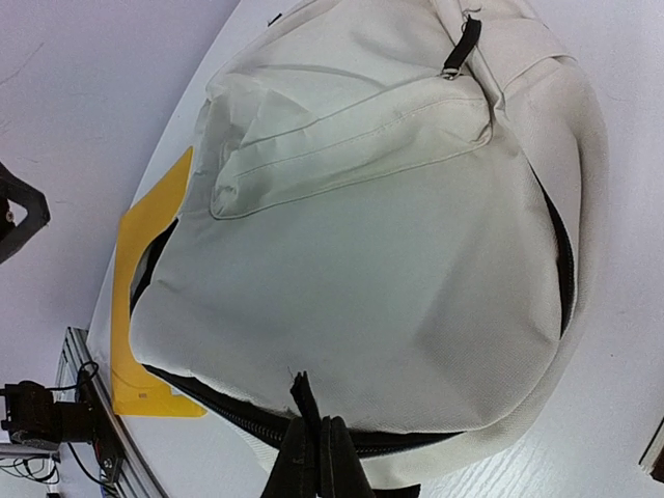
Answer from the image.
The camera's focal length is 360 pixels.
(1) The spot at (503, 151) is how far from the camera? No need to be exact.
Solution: Approximately 18 centimetres
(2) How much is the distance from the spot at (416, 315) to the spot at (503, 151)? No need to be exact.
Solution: Approximately 10 centimetres
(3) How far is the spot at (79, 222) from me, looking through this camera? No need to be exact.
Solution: Approximately 49 centimetres
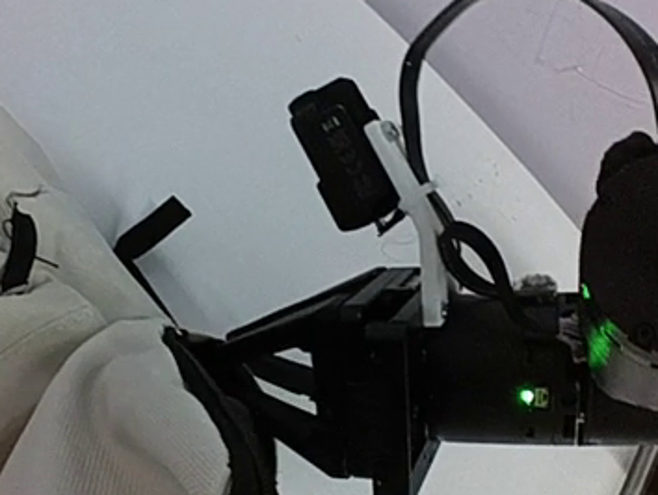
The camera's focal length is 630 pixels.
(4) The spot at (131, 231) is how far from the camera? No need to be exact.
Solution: Approximately 39 centimetres
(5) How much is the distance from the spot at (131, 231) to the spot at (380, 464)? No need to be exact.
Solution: Approximately 25 centimetres
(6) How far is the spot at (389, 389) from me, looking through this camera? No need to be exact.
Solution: Approximately 20 centimetres
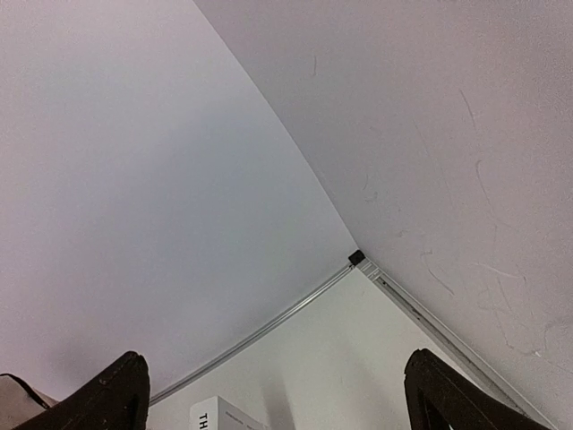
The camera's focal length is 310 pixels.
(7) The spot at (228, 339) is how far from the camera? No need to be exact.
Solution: Approximately 63 centimetres
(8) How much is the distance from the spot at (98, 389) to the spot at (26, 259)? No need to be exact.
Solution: Approximately 60 centimetres
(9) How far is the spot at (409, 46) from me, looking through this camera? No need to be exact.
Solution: Approximately 14 centimetres
